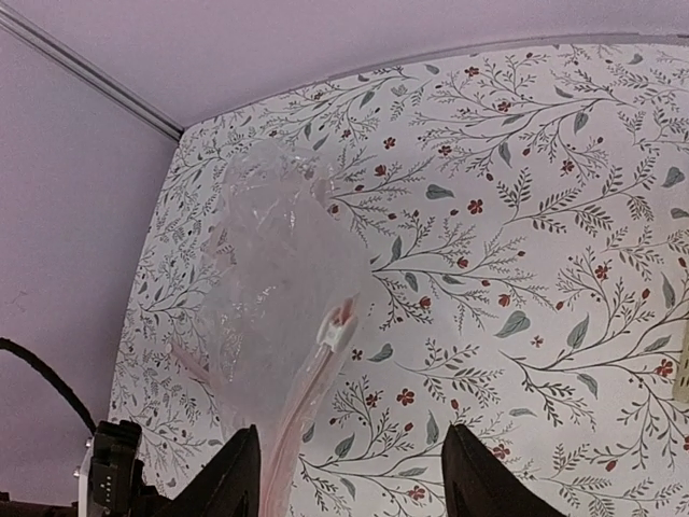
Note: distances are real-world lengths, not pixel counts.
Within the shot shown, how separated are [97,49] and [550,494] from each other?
0.92m

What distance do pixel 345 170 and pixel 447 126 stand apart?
13.9 cm

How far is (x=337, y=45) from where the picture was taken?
1.590ft

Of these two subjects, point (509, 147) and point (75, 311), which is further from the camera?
point (75, 311)

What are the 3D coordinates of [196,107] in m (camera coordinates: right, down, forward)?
(-0.310, -0.310, 0.675)

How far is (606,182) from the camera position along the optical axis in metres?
0.29

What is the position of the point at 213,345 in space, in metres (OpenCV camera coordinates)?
(-0.181, 0.121, 0.471)

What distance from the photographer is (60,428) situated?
0.51 meters

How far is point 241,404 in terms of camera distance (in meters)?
0.41

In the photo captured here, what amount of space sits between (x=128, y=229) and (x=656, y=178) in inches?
34.11

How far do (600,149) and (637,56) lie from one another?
0.16 metres

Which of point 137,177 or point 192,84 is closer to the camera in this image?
point 192,84

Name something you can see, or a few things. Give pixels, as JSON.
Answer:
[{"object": "slider", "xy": [343, 319]}]

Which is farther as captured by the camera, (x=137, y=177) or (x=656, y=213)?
(x=137, y=177)

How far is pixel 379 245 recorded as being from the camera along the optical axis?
39.7 centimetres

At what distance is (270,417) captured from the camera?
38.8cm

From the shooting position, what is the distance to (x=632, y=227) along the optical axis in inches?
10.60

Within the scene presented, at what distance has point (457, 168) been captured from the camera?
14.96 inches
